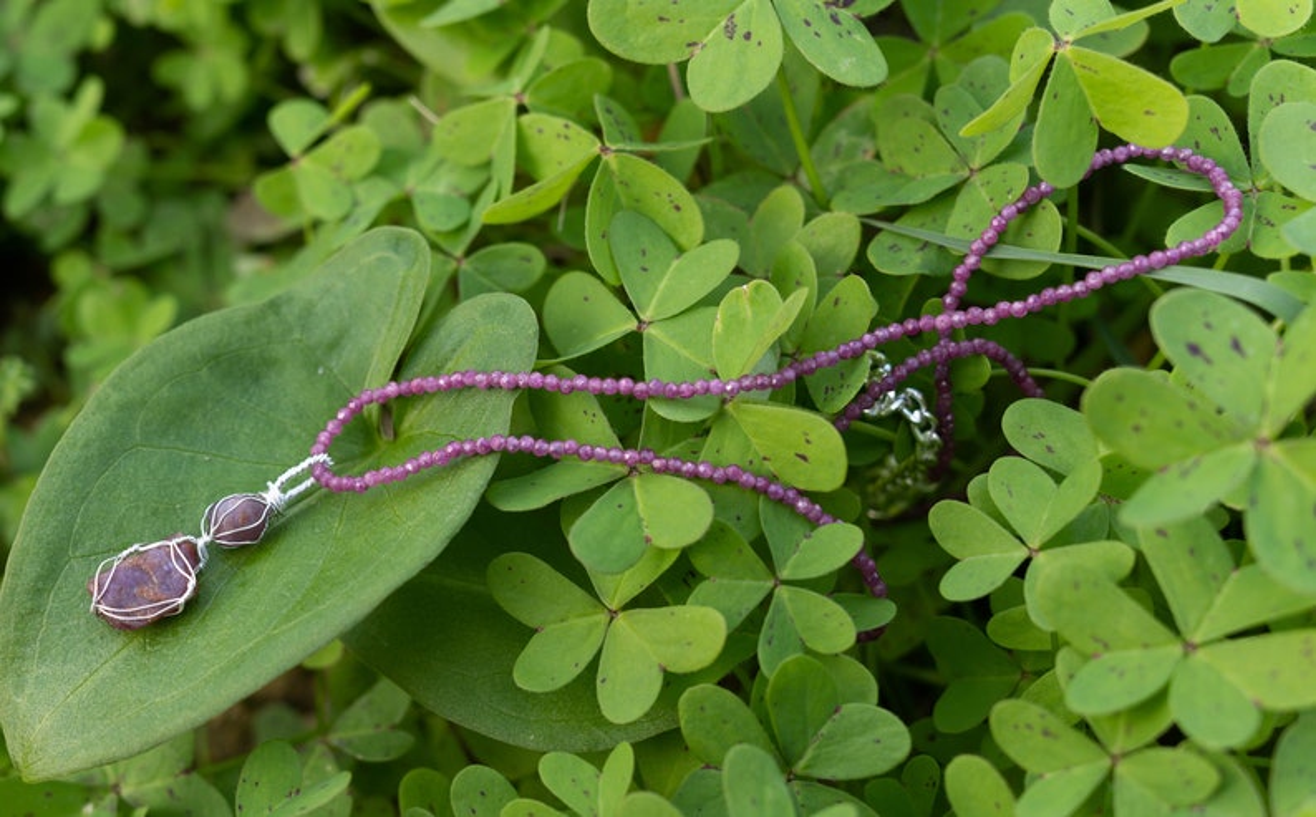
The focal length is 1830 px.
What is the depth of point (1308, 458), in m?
0.304
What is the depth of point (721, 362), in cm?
36.8
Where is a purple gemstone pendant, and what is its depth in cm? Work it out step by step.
Location: (146, 582)
Opposite edges: (91, 610), (201, 554)
Span in pixels = sqrt((201 - 91)**2 + (610 - 554)**2) = 123 px
Physical span ~ 2.4 cm
Distance from the camera = focal length * physical span / span in pixels = 1830 * 2.4 / 123 = 35.7 cm
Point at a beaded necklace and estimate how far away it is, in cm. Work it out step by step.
Location: (246, 517)
Opposite edges: (88, 584), (1240, 219)
Span in pixels = sqrt((1240 - 88)**2 + (584 - 219)**2) = 1208 px
Physical span ~ 24.5 cm
Distance from the camera = focal length * physical span / span in pixels = 1830 * 24.5 / 1208 = 37.1 cm
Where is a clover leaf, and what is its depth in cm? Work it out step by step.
Location: (602, 635)
Opposite edges: (489, 590), (701, 668)
Span in pixels = sqrt((701 - 489)**2 + (668 - 590)**2) = 226 px
Physical span ~ 4.5 cm
Distance from the camera = focal length * physical span / span in pixels = 1830 * 4.5 / 226 = 36.4 cm
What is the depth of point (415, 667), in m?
0.381
